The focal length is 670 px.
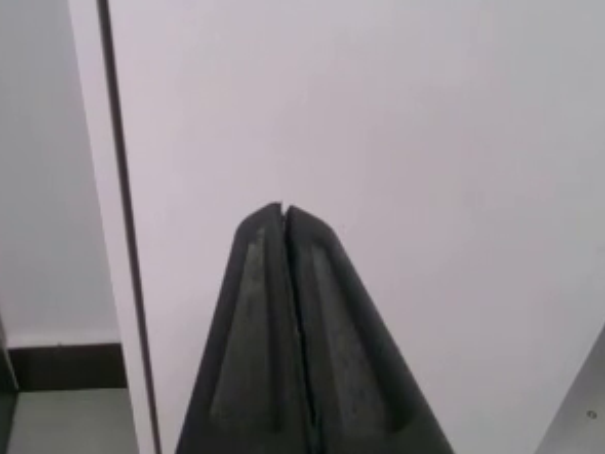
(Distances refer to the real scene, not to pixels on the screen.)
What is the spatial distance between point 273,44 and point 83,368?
60.9 centimetres

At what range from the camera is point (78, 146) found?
60.6 cm

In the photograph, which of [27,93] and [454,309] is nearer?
[454,309]

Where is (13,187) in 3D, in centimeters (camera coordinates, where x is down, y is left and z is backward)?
(-3.8, 27.9, -62.4)

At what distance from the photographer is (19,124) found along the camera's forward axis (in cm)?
58.6

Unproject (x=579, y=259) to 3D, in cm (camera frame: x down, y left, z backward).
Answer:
(1.7, -14.0, -36.1)

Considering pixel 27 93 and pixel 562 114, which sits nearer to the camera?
pixel 562 114

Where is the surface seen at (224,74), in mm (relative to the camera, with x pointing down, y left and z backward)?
(-59, 32, -267)

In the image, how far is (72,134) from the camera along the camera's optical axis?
0.598 meters

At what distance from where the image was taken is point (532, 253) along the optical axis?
35.3 centimetres

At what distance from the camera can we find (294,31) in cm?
26.0

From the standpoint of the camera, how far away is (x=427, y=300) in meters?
0.366

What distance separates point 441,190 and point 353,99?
6.7 cm

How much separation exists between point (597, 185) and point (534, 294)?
72 mm

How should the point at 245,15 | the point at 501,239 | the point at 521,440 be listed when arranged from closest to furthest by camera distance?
the point at 245,15 → the point at 501,239 → the point at 521,440

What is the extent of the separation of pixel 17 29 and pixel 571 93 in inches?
17.05

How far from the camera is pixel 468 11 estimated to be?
26.6 cm

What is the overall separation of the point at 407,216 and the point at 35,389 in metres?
0.609

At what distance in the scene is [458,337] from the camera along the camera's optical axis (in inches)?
15.35

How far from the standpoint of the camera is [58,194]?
635 mm

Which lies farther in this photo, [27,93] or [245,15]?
[27,93]

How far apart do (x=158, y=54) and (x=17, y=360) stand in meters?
0.603

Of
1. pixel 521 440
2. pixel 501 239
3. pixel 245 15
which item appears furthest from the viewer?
pixel 521 440
